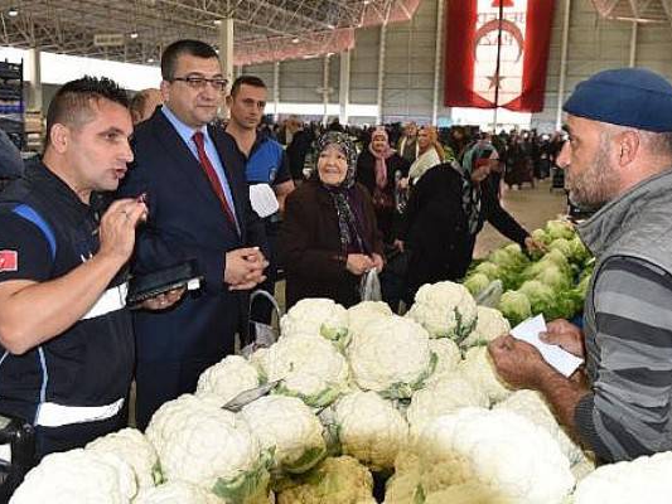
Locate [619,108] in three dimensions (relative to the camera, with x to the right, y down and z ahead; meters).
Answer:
(0.52, -0.26, 1.36)

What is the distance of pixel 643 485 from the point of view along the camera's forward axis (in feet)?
3.22

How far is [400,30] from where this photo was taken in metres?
31.2

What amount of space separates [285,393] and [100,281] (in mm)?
476

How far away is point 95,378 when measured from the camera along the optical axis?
177 centimetres

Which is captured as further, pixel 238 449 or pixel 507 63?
pixel 507 63

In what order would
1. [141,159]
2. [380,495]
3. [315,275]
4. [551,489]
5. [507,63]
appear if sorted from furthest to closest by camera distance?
[507,63] > [315,275] > [141,159] > [380,495] > [551,489]

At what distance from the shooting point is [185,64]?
106 inches

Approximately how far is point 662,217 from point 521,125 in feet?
105

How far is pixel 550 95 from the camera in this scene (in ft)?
98.8

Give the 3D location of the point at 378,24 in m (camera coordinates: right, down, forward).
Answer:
(1.76, -9.32, 30.70)

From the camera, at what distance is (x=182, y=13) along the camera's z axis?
2676 centimetres

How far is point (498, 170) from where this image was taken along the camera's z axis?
5.71 meters

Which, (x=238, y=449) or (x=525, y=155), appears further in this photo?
(x=525, y=155)

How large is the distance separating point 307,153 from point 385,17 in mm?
23153

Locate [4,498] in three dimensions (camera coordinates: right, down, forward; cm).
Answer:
(-66, 49, 152)

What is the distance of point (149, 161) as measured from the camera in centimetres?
253

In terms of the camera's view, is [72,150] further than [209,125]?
No

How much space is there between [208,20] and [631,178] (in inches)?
1113

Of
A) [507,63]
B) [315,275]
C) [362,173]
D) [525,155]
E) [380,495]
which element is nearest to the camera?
[380,495]

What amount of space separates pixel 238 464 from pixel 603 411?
2.04ft

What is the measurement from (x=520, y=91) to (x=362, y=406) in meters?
28.1

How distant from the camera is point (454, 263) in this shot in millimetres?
4884
